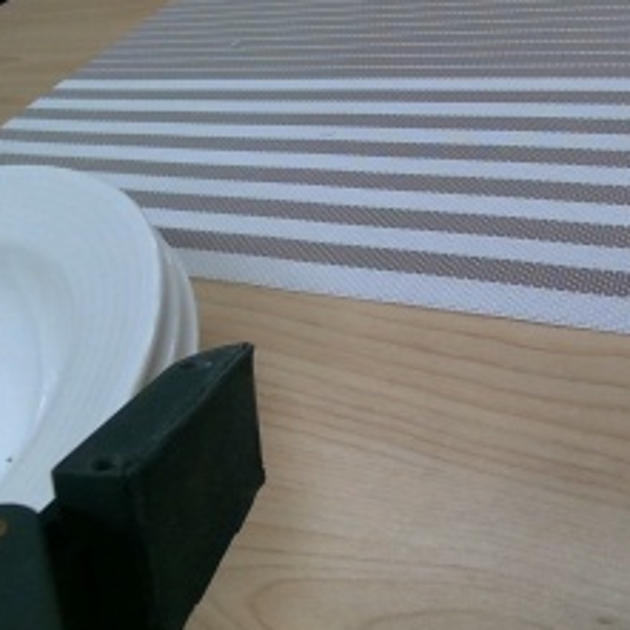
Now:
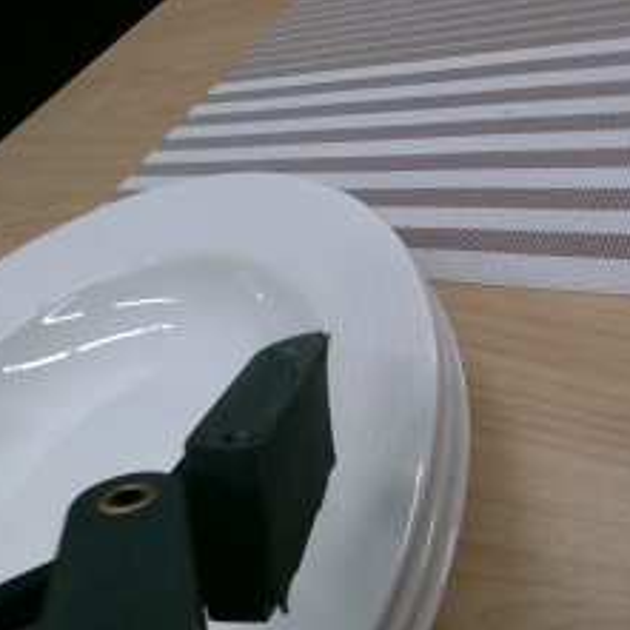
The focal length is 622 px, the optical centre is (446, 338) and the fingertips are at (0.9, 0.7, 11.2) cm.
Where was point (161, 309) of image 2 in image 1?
out of view
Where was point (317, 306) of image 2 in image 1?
[80, 300]
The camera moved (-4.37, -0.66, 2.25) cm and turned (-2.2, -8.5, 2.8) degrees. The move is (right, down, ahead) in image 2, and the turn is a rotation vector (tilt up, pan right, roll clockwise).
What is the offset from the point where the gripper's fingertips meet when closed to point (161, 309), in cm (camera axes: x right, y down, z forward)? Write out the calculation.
Same point in image 1: out of view, so can't triangulate
Depth by eye: about 20.0 cm
Right of the camera = (x - centre x) * depth / focal length = (161 - 446) * 20.0 / 622 = -9.2 cm
Down from the camera = (y - centre y) * depth / focal length = (309 - 338) * 20.0 / 622 = -0.9 cm
Offset = (right, down, depth) - fingertips = (-9.2, -0.9, 20.0) - (0.9, 0.7, 11.2) = (-10.1, -1.6, 8.8) cm
Is that point where the fingertips would close? no
